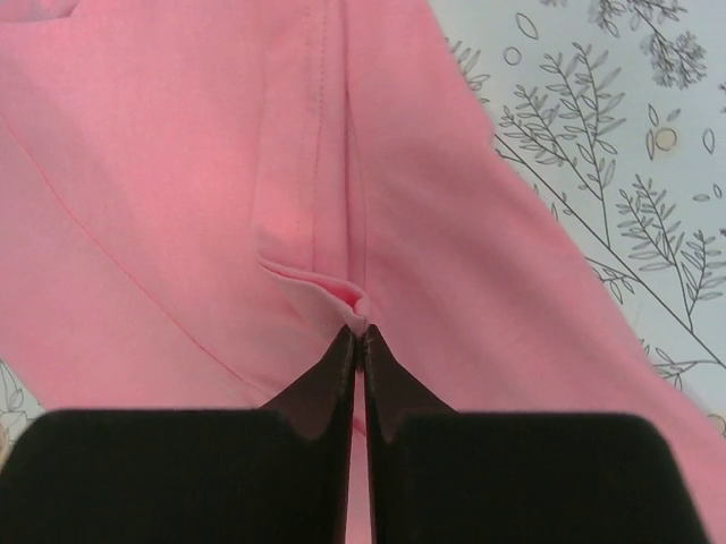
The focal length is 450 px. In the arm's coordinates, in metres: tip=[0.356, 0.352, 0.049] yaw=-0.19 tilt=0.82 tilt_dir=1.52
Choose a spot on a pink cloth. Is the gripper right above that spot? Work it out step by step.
Pink cloth: pixel (238, 178)
Going straight down, the gripper lands at: (368, 324)
Offset right in the picture ≈ -0.054 m
Offset up in the picture ≈ 0.057 m
Picture right, in the arm's axes = (cos(yaw), sin(yaw)) = (cos(-0.19), sin(-0.19)) = (0.982, -0.189)
Picture up, in the arm's axes = (-sin(yaw), cos(yaw)) = (0.189, 0.982)
Move = offset right × picture right + offset up × picture up = -0.054 × (0.982, -0.189) + 0.057 × (0.189, 0.982) = (-0.042, 0.066) m
Target = tip + move = (0.356, 0.352) + (-0.042, 0.066) = (0.314, 0.418) m
Distance to move = √((-0.042)² + 0.066²) = 0.078 m
Lined up (within 0.02 m)? 0.078 ≥ 0.02, so no
